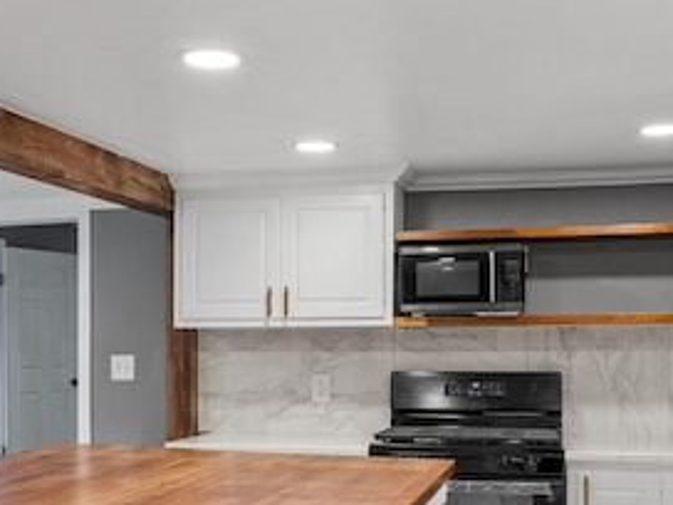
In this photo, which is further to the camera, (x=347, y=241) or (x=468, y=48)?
(x=347, y=241)

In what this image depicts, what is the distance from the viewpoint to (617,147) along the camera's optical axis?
4.02 m

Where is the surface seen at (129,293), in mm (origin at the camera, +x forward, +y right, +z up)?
(5137, -1062, -213)

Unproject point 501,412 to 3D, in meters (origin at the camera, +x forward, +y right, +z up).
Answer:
(4.56, 0.75, -0.73)

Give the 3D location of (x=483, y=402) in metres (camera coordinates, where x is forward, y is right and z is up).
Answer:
(4.59, 0.68, -0.69)

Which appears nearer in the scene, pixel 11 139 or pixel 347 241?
pixel 11 139

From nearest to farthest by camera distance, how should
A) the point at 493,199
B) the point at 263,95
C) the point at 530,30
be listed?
the point at 530,30
the point at 263,95
the point at 493,199

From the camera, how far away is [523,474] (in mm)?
3960

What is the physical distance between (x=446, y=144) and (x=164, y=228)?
1.73m

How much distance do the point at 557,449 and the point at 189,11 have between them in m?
2.40

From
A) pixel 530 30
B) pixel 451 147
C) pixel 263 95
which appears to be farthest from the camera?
pixel 451 147

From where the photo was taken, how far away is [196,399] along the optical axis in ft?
16.3

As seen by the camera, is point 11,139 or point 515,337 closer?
point 11,139

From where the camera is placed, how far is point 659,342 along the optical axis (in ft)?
14.8

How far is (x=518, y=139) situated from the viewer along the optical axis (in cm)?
388

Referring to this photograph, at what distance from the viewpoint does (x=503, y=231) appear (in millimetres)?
4333

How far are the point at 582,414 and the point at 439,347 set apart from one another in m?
0.72

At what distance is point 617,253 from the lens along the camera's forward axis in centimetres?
457

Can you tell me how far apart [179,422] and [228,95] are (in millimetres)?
2099

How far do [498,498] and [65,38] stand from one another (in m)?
2.45

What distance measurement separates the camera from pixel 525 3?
237 centimetres

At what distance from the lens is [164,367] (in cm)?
501

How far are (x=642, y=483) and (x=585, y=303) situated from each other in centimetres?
94
